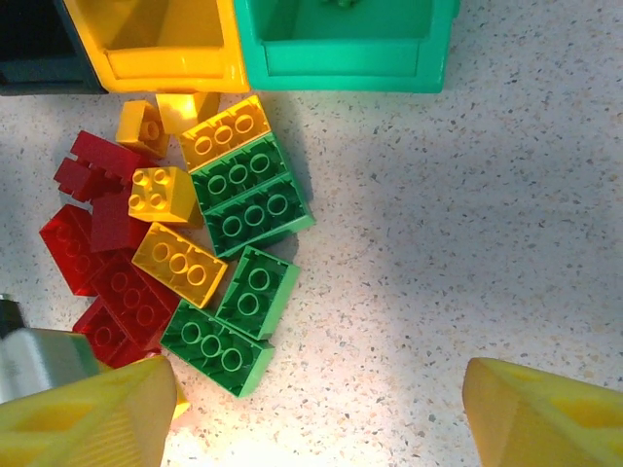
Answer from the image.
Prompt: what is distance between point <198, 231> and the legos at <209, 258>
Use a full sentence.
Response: The distance from point <198, 231> to the legos at <209, 258> is 1.4 inches.

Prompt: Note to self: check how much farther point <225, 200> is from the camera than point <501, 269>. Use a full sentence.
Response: Depth-wise, point <225, 200> exceeds point <501, 269> by 1.6 inches.

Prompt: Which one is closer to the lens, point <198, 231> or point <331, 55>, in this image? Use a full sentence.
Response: Between point <331, 55> and point <198, 231>, the nearer to the camera turns out to be point <331, 55>.

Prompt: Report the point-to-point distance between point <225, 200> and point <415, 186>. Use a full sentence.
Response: A straight line from point <225, 200> to point <415, 186> would be 4.8 inches long.

